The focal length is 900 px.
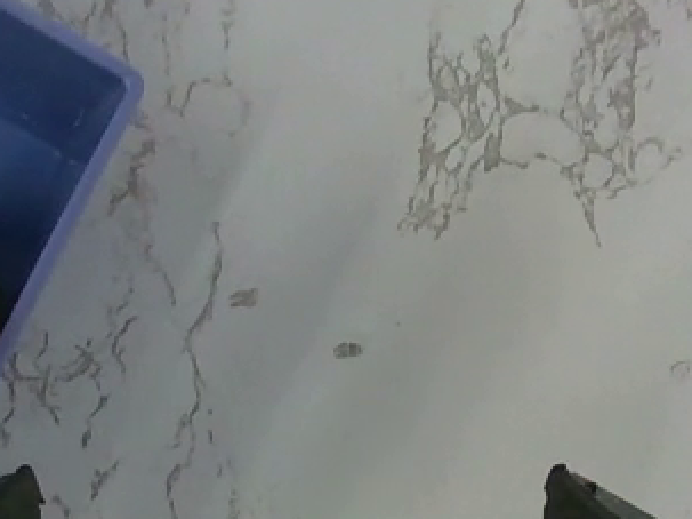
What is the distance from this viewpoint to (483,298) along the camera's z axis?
8.95 inches

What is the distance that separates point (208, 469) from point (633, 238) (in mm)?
128

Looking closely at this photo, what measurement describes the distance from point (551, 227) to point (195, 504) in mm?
114

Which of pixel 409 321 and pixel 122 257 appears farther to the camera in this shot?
pixel 409 321

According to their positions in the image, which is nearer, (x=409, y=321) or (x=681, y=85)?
(x=409, y=321)

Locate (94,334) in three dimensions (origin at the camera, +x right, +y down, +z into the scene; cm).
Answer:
(-5.5, 1.7, 19.3)

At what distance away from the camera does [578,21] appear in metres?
0.240

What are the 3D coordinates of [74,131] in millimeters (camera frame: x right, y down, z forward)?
(-52, -24, 171)

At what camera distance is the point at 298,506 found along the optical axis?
0.681 ft

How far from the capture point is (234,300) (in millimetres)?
205

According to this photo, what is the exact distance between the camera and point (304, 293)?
0.692 feet

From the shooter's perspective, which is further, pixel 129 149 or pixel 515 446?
pixel 515 446

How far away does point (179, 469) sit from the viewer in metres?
0.198

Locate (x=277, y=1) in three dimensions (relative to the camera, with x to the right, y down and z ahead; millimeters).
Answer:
(-16, -58, 212)

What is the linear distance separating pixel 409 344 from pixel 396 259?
0.068 ft

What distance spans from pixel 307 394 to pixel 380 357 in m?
0.020

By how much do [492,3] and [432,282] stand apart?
7.1 cm

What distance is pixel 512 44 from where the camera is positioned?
0.233 metres

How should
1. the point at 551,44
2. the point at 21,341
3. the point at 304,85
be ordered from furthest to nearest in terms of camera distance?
1. the point at 551,44
2. the point at 304,85
3. the point at 21,341

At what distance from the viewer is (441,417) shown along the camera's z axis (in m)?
0.222

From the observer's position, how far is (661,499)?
0.799 feet

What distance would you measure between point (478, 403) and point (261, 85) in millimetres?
94

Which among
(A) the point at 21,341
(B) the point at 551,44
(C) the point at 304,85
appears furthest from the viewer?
(B) the point at 551,44
